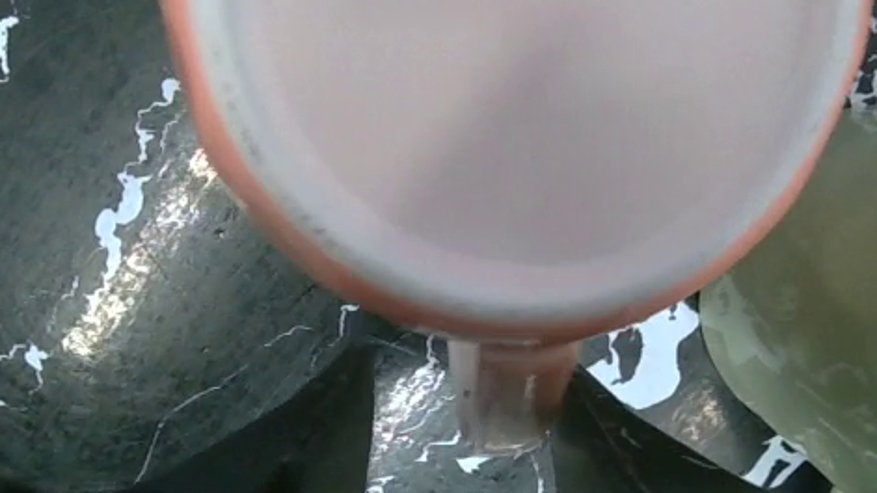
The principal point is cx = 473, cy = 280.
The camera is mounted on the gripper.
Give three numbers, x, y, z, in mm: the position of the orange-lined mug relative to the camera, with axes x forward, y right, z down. (76, 4, -21)
